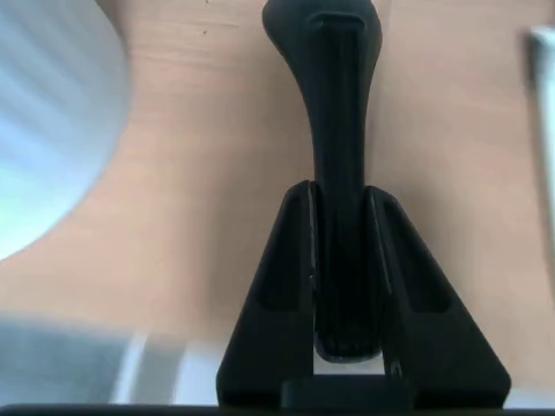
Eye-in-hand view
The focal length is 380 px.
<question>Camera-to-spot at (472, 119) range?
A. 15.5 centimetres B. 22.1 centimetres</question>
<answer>B.</answer>
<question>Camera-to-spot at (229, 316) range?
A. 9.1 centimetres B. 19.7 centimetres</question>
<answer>B.</answer>
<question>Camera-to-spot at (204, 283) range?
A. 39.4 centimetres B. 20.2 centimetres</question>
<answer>B.</answer>
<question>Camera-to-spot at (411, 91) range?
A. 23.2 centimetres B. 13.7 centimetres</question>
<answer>A.</answer>
